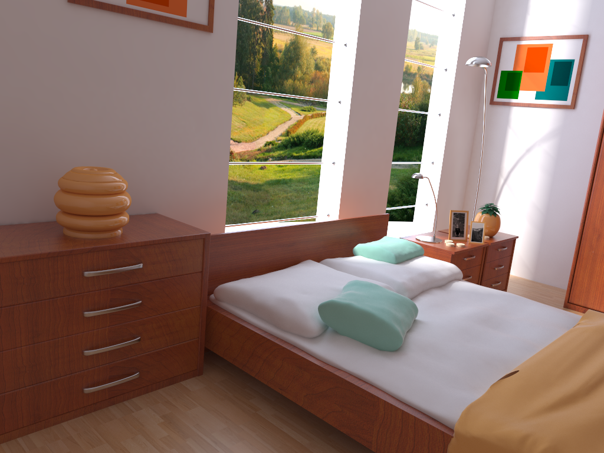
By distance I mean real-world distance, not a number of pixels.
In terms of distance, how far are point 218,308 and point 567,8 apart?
337 cm

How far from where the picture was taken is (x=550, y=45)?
12.7 ft

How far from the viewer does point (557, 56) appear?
3.86m

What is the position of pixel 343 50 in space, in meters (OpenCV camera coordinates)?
(0.25, -1.06, 3.16)

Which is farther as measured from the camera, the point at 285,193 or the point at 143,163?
the point at 285,193

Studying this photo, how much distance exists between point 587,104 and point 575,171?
478 mm

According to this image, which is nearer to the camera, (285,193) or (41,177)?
(41,177)

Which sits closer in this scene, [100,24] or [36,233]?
[36,233]

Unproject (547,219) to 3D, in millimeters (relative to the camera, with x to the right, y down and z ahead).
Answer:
(1885, -52, 4013)

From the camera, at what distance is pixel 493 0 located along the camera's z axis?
412 cm

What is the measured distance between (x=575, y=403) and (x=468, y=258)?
1586 mm

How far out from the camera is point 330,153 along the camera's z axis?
3309 mm

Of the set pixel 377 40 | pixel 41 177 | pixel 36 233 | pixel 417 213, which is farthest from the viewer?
pixel 417 213

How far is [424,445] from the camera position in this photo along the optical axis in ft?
4.99

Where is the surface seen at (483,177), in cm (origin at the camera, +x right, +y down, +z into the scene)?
(151, -40, 434)

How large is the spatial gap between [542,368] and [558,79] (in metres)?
2.82

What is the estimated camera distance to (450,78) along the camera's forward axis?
3.97m

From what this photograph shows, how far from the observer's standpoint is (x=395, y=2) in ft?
10.7

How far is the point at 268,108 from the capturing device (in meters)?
5.25

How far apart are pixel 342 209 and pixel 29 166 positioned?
1.88 metres

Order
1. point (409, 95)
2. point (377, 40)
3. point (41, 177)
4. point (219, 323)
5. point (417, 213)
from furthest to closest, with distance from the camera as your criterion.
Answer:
point (409, 95)
point (417, 213)
point (377, 40)
point (219, 323)
point (41, 177)

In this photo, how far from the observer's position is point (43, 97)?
193cm

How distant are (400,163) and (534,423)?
259cm
